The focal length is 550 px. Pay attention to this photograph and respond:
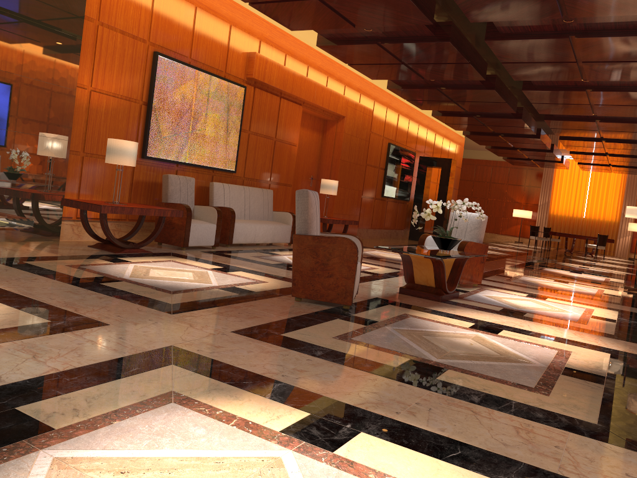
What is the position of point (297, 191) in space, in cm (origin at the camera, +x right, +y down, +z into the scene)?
(-19, -22, 476)

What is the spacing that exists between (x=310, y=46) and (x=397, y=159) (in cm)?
525

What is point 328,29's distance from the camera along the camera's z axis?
812cm

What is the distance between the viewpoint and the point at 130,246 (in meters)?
6.36

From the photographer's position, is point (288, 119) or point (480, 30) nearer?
point (480, 30)

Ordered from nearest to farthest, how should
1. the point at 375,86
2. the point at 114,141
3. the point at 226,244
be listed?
the point at 114,141
the point at 226,244
the point at 375,86

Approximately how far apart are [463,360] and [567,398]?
26.2 inches

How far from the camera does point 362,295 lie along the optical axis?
544cm

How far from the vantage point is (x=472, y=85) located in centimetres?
1038

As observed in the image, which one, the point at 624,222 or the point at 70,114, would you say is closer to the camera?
the point at 70,114

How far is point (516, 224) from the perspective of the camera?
25.9m

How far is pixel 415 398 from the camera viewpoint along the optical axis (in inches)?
105

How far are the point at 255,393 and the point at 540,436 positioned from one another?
1.26 meters

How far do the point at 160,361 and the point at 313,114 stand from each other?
370 inches

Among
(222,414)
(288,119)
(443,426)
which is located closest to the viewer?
(222,414)

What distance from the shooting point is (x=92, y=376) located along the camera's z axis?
2.42 m

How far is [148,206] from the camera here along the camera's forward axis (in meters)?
6.64

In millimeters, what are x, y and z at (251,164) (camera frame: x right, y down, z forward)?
(-1170, -926, 9643)

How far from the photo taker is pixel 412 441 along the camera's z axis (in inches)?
85.7

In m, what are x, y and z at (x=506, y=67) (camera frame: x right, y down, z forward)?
(2.92, -2.32, 8.58)

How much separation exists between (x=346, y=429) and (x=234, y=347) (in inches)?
43.4

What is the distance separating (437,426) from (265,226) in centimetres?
673
